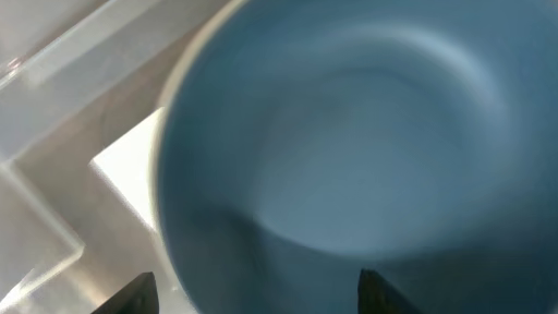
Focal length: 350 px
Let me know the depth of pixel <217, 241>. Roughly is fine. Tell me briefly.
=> Roughly 178 mm from the viewpoint.
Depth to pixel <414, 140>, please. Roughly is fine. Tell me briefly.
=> It's 205 mm away.
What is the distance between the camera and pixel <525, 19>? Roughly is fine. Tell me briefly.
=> 171 mm, roughly.
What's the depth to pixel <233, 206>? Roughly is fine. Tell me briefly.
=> Looks like 187 mm.
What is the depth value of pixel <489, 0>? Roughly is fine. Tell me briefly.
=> The camera is 171 mm from pixel <489, 0>.
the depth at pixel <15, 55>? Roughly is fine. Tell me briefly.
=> 176 mm.
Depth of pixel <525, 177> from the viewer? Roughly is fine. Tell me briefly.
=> Roughly 190 mm from the viewpoint.
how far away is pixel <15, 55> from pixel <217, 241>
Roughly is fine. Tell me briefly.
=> Best guess: 145 mm.
